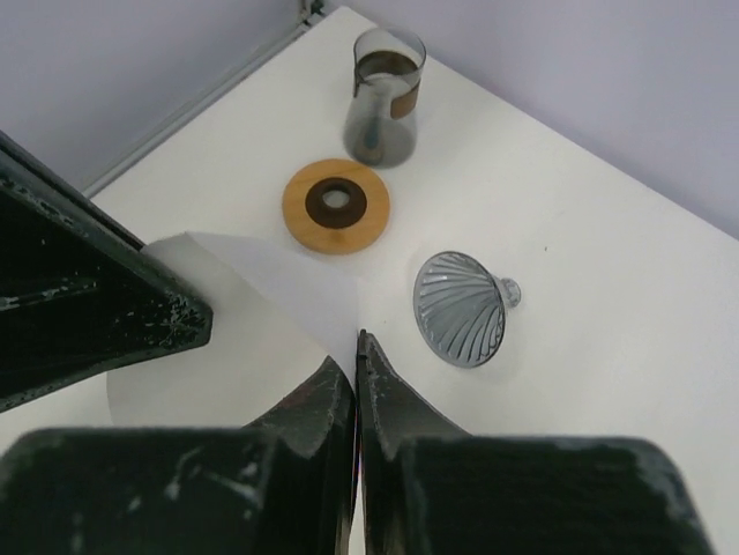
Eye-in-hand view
Input: Does the gap between the lens and the point at x=564, y=398 exceed 20 cm?
Output: yes
Input: am i right that the point at x=497, y=369 is further from camera than the point at x=457, y=32
Output: no
Input: Tell me the distance from the camera to the point at x=56, y=197. Tell me briefly.
Output: The point at x=56, y=197 sits about 9.3 cm away.
Input: How much is the distance from the point at x=574, y=137 to the point at x=497, y=369? Tell me briefly.
Output: Approximately 32.6 cm.
Input: Could you estimate how far the point at x=711, y=308 is from the camera? Tell me briefly.
Output: Roughly 49.2 cm.
Input: Please report the distance between the lens and the point at x=574, y=137. Tell me briefly.
Output: Close to 57.2 cm.
Input: What's the distance to the point at x=260, y=83 from the camera position? Tell me briefly.
Output: The point at x=260, y=83 sits about 58.4 cm away.
